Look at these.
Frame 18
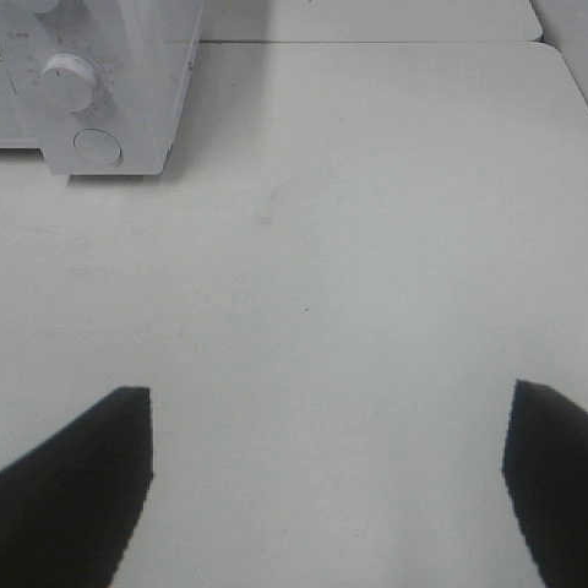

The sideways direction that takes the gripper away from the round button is right.
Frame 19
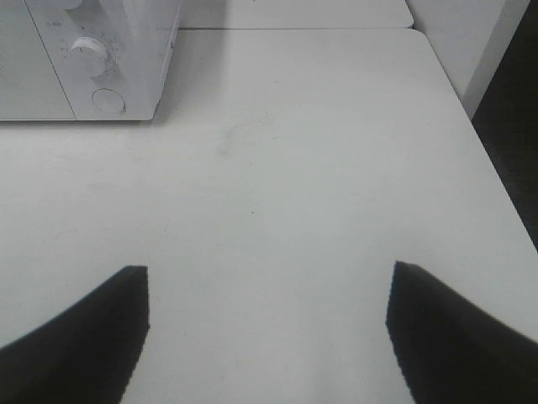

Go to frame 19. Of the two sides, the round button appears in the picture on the left.
